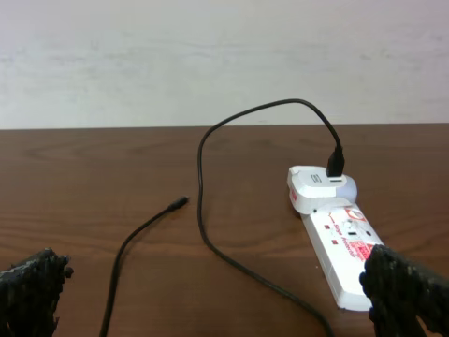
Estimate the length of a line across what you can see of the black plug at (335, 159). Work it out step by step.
Real size ~ 3.5 cm
Edges: (333, 176), (338, 146)
Size in pixels = sqrt((338 - 333)**2 + (176 - 146)**2) = 30 px
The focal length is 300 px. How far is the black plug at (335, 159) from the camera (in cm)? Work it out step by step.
Distance = focal length * real size / size in pixels = 300 * 3.5 / 30 = 35.0 cm
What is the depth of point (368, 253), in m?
0.29
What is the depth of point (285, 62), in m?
0.56
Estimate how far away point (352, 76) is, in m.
0.57
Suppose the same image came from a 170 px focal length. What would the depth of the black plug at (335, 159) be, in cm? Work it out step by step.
Distance = focal length * real size / size in pixels = 170 * 3.5 / 30 = 19.8 cm
